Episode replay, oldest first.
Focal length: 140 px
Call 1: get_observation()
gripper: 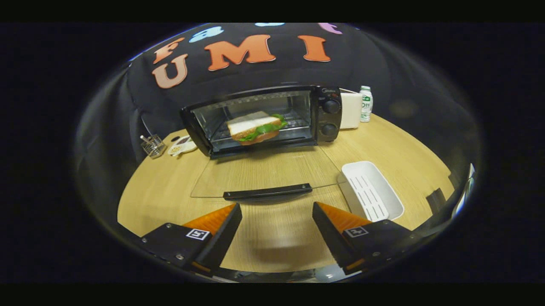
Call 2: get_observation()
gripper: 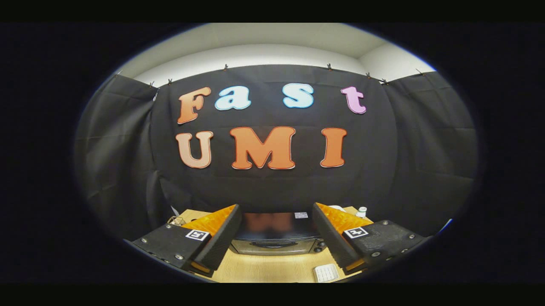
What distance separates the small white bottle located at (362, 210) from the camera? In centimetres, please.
60.9 cm
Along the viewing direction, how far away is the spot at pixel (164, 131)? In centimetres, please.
82.6 cm
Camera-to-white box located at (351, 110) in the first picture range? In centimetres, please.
36.8 cm
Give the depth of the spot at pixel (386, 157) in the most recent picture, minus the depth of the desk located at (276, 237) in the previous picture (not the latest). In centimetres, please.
63.8 cm
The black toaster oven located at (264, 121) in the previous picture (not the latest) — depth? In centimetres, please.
30.6 cm
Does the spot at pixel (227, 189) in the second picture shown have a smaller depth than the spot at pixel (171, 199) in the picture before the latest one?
Nope
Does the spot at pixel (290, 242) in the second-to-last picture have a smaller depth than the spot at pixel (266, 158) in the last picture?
Yep
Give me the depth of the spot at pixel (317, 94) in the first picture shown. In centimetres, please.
25.2 cm
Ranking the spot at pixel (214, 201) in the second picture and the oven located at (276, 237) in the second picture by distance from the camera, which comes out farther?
The spot at pixel (214, 201) in the second picture
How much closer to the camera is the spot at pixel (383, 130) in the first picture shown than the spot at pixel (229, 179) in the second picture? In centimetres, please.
45.6 cm
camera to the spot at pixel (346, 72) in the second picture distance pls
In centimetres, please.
77.2 cm
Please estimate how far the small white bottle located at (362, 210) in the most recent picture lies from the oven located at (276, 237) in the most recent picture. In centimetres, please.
50.5 cm
